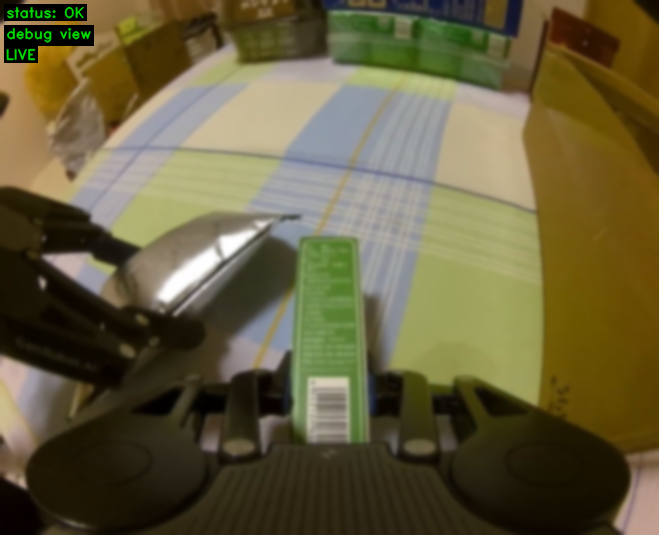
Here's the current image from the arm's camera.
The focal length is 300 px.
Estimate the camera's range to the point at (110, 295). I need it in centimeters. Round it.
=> 16 cm
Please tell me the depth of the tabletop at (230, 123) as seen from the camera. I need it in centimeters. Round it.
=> 33 cm
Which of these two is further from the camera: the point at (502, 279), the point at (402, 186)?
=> the point at (402, 186)
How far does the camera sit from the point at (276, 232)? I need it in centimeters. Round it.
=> 23 cm
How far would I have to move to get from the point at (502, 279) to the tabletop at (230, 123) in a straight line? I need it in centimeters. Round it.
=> 34 cm
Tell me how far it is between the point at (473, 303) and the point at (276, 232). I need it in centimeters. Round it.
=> 15 cm
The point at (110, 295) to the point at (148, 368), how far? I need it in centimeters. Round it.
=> 6 cm
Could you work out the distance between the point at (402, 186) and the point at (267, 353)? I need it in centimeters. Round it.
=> 17 cm
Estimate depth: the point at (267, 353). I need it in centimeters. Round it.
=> 18 cm
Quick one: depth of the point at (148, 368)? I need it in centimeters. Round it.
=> 18 cm
